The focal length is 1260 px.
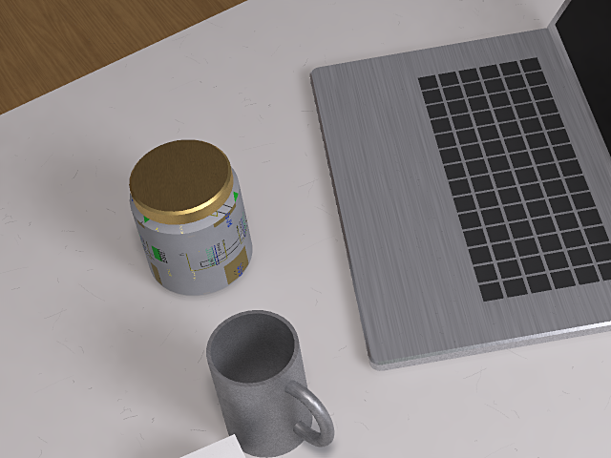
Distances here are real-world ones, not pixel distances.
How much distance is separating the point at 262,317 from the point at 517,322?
20.5cm

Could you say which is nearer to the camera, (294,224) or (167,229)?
(167,229)

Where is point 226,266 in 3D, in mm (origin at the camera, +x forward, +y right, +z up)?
(1009, -63, -30)

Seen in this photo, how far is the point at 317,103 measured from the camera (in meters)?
1.15

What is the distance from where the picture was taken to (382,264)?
1015mm

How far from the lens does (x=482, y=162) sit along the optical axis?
1075 millimetres

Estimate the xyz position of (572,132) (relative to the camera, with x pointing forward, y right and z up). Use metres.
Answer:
(1.089, 0.231, 0.084)

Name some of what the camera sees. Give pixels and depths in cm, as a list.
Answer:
- jar (190,217): 95.7 cm

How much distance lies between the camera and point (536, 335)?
95.5 cm

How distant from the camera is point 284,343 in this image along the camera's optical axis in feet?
2.99

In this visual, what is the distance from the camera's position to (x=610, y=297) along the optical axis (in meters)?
0.97

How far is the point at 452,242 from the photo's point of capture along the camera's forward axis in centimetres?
102.2

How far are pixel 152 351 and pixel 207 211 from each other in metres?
0.13

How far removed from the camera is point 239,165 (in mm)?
1122

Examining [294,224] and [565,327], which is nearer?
[565,327]

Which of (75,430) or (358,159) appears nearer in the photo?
(75,430)

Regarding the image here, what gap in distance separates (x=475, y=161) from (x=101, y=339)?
349mm

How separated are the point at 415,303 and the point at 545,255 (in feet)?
0.37
